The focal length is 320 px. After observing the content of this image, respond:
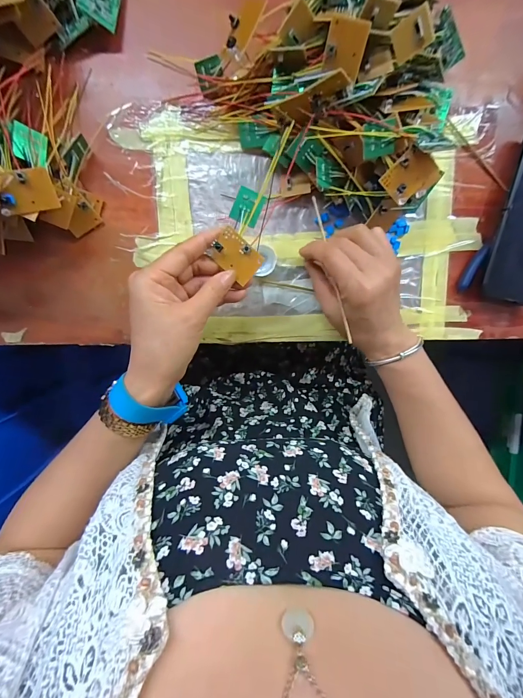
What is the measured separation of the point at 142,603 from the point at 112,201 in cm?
33.0

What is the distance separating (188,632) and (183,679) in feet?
0.053

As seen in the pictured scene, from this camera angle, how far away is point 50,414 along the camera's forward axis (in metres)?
0.526

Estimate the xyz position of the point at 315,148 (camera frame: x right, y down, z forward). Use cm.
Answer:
(5.0, -18.5, 30.2)

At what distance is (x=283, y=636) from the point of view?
0.502 ft

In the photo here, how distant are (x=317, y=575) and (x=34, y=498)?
0.253 metres

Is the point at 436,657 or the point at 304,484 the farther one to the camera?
the point at 304,484

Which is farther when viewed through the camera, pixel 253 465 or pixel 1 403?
pixel 1 403

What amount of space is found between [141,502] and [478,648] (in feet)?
0.646

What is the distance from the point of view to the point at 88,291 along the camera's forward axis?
33.3 centimetres

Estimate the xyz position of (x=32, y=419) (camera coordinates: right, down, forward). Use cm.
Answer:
(-35.6, 10.9, 49.6)

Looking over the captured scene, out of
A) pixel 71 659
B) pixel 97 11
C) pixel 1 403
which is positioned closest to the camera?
pixel 71 659

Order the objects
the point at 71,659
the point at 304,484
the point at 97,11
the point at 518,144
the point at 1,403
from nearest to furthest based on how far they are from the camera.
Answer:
the point at 71,659 → the point at 304,484 → the point at 97,11 → the point at 518,144 → the point at 1,403

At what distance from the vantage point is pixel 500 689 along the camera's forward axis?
14.4 centimetres

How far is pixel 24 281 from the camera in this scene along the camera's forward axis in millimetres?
322

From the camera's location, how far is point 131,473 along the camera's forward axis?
248mm

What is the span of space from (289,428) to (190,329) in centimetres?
15.4

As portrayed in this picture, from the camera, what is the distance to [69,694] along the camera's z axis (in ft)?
0.452

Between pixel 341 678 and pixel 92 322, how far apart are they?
34.0 cm

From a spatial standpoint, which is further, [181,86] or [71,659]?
[181,86]

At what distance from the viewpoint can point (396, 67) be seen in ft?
0.921

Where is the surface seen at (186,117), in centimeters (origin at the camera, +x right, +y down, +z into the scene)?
(-7.4, -22.7, 32.1)

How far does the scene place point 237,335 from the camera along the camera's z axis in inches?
13.59
